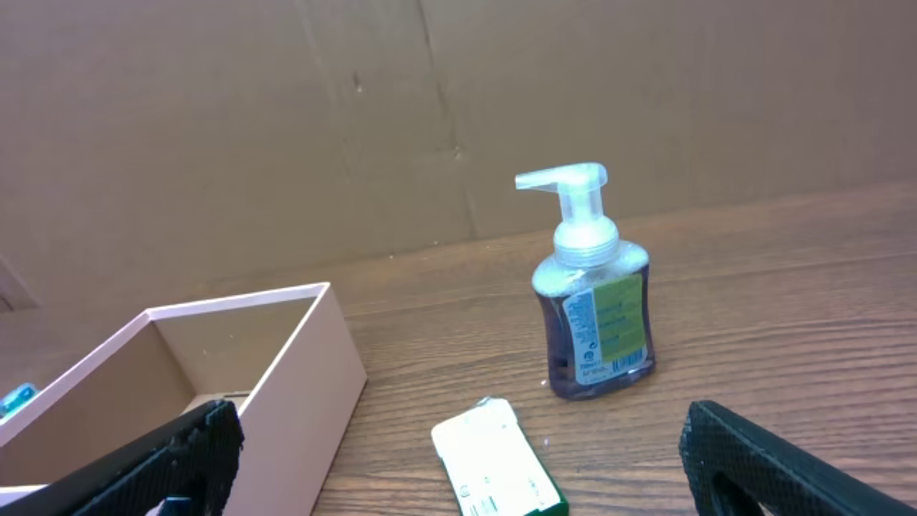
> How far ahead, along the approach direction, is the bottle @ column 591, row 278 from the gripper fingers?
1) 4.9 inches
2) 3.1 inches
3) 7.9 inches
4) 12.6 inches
3)
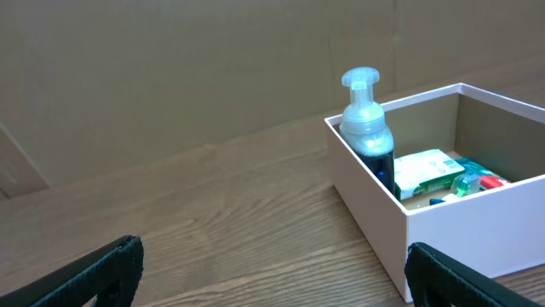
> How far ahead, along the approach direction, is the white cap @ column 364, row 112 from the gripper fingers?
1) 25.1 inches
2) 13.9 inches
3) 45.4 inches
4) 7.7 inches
4)
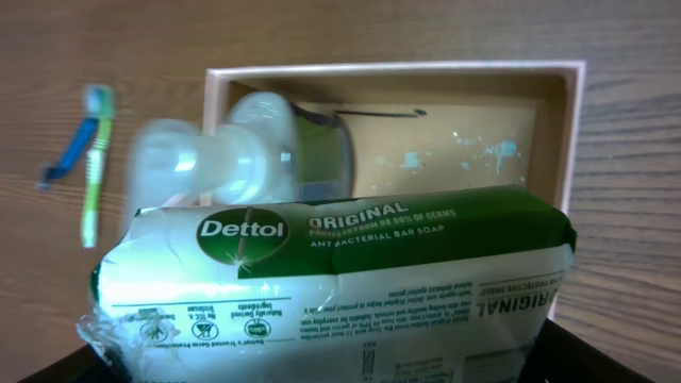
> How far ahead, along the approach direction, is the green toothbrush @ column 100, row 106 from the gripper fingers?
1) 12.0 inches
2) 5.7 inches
1)
